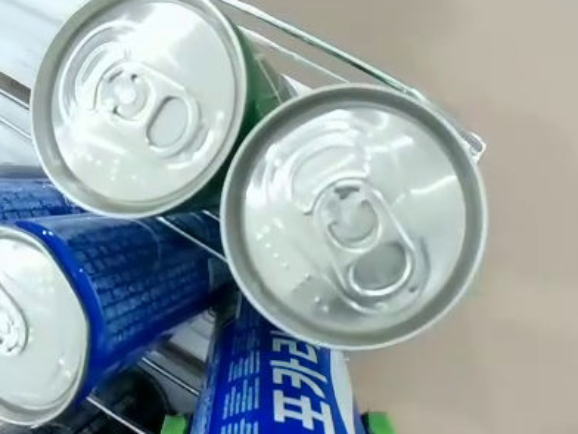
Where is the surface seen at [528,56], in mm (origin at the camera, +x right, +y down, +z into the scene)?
(112, -77, 225)

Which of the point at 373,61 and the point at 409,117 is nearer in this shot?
the point at 409,117

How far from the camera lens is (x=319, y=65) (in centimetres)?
24.0

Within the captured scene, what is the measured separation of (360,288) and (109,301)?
6.1cm

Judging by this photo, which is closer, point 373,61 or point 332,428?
point 332,428

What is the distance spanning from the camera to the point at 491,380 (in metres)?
0.237

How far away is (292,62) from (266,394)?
166 millimetres

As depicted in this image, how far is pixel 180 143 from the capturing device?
10.7 centimetres

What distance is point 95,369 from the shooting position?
0.118 m

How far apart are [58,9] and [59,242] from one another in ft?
0.649

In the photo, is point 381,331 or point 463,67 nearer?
point 381,331

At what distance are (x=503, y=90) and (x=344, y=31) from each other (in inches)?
3.08

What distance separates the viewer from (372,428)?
5.15 inches

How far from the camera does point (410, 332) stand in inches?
4.01

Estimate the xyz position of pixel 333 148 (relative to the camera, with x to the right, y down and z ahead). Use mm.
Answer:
(9, -13, 103)

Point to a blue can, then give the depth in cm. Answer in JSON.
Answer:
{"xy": [274, 411], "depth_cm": 11.2}

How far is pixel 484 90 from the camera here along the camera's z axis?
229 mm

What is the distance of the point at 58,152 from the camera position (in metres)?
0.115
